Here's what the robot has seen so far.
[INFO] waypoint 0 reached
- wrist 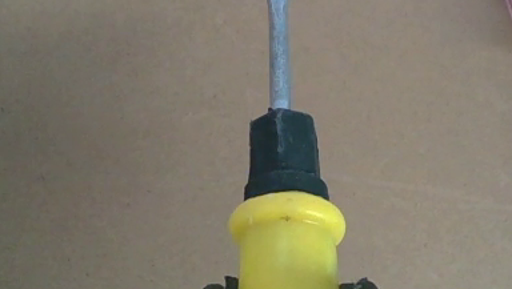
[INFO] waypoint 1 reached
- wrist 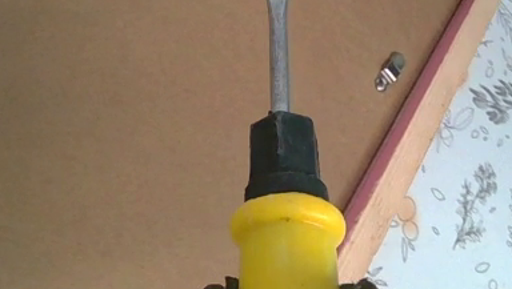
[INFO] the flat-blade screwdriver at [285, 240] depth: 88 mm
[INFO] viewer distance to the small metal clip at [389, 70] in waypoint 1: 268 mm
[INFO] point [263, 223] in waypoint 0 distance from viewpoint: 90 mm
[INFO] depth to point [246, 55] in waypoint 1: 225 mm
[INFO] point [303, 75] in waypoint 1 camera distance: 239 mm
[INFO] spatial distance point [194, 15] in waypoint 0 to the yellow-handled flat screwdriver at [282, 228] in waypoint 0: 122 mm
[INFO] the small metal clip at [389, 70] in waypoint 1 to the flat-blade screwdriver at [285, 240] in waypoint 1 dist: 195 mm
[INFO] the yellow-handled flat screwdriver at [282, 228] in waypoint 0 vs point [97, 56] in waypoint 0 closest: the yellow-handled flat screwdriver at [282, 228] in waypoint 0
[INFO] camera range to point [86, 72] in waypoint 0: 177 mm
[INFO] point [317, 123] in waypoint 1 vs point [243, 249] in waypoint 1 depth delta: 146 mm
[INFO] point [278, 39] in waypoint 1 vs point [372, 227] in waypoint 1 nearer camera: point [278, 39] in waypoint 1
